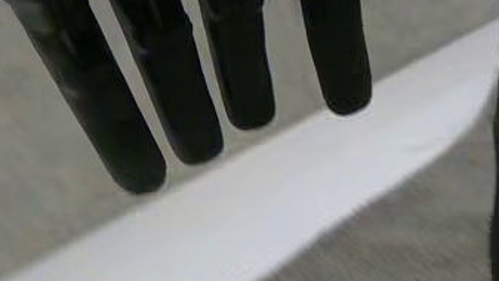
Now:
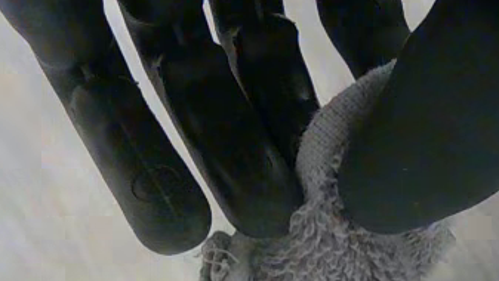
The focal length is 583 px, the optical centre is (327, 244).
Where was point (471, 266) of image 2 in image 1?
[297, 80]
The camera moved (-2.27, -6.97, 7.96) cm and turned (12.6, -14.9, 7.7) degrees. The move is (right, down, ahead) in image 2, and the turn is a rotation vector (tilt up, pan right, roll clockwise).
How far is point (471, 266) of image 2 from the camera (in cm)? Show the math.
Same point in image 1: (297, 80)
Lens distortion: small
Without the rotation = (297, 80) rotated by (-12.6, 14.9, -7.7) degrees = (436, 206)
Parallax in y = 206 − 266 = -60 px
Pixels from centre = 206 − 244 = -38 px
Depth = (focal length × move down − pixels from centre × move ahead) ÷ parallax = (583 × (-6.97) − (-38) × 7.96) ÷ (-60) = (-4063.51 − (-302.48)) ÷ (-60) = -3761.03 ÷ (-60) = 62.7 cm
